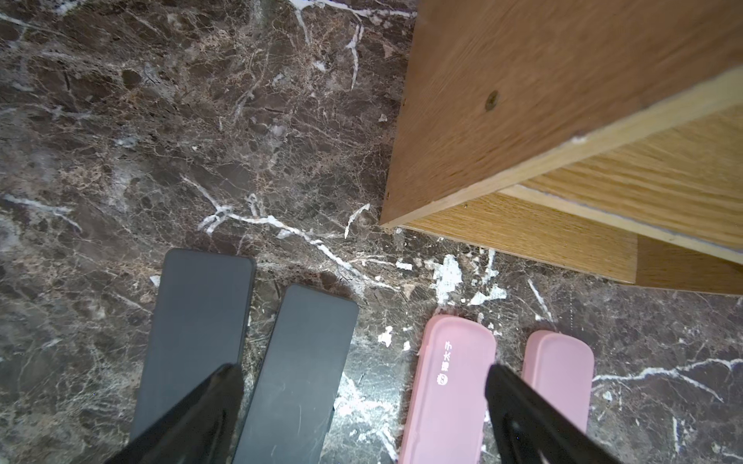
Please tell me if, in the camera image, the end effector must shift up or down to be aimed at the pink case at pixel (442, 439).
For the fingers to point right at the pink case at pixel (442, 439), the wrist-cam view says move down.
teleop check: sideways distance from claw to the pink case at pixel (442, 439)?
To be in line with the pink case at pixel (442, 439), the fingertips should slide 7.5 centimeters right.
Would a 10 centimeters advance of the TCP along its approach vector fall short of the pink case at pixel (442, 439)? (yes/no)
no
